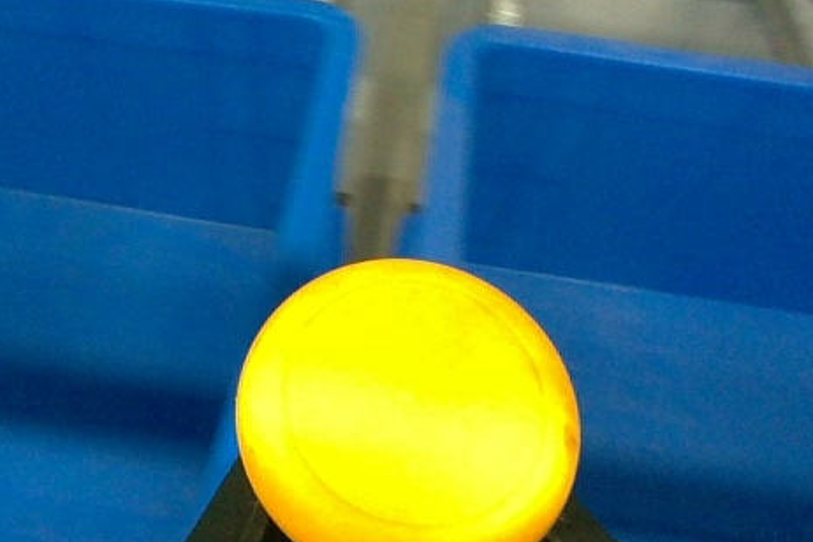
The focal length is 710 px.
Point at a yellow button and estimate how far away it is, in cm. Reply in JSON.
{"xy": [410, 437], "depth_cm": 6.9}
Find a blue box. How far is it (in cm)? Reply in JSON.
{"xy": [39, 197], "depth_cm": 46.0}
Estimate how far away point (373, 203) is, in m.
0.448
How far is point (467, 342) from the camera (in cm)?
7.4
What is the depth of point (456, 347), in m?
0.074
